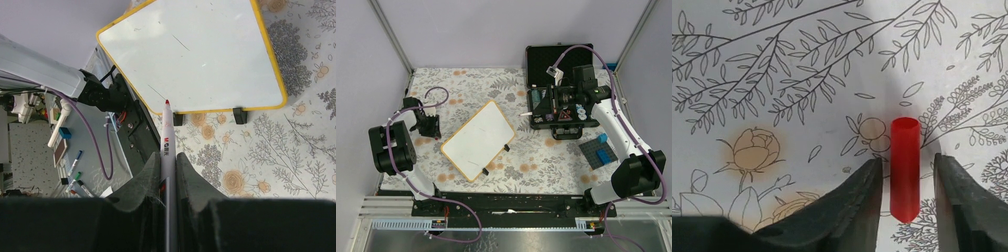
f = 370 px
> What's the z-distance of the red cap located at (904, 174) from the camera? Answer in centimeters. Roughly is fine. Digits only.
14
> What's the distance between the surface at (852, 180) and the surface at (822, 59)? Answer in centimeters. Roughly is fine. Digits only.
4
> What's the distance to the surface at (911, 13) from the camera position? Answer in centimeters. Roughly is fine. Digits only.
12
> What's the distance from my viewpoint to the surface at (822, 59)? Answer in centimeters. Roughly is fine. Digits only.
13
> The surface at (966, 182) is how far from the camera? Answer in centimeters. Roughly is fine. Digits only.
10
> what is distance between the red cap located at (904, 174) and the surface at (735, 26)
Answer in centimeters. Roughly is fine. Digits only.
8
